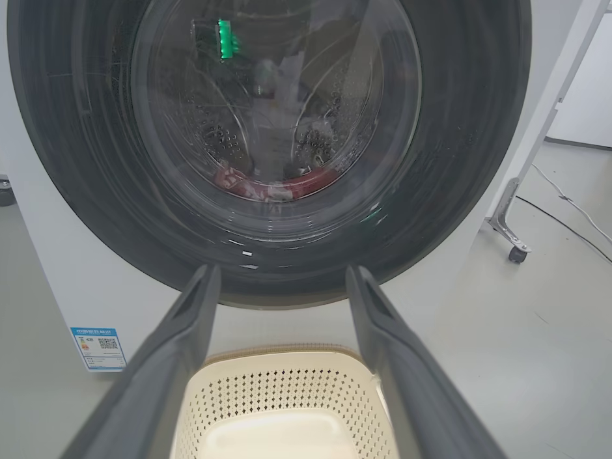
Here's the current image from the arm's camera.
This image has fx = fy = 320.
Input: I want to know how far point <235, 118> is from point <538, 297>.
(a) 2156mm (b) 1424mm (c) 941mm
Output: (c) 941mm
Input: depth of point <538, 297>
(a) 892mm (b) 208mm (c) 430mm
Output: (a) 892mm
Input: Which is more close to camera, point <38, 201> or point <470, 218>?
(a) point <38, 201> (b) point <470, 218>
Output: (a) point <38, 201>
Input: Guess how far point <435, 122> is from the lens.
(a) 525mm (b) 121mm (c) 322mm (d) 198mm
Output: (c) 322mm
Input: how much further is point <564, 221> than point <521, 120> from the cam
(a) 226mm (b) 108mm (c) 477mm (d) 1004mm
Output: (d) 1004mm
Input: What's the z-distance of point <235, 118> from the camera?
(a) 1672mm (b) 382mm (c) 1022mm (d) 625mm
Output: (b) 382mm
